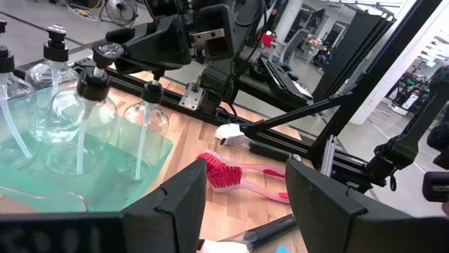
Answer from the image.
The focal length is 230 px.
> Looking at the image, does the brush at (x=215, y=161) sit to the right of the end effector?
no
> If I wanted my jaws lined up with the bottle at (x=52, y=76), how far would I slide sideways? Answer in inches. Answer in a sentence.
Compared with the fingertips, the bottle at (x=52, y=76) sits off to the side by 11 in to the left.
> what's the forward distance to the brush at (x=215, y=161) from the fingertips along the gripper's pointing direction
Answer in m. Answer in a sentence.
Along the tool axis, the brush at (x=215, y=161) sits beyond the tool tip by 0.33 m.
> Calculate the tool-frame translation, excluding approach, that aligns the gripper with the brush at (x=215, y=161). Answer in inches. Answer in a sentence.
To line the gripper up with the brush at (x=215, y=161) in its own frame, it should move 1 in to the left and 7 in down.
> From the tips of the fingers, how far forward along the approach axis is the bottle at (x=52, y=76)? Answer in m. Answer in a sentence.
The approach-axis offset between the TCP and the bottle at (x=52, y=76) is 0.26 m.
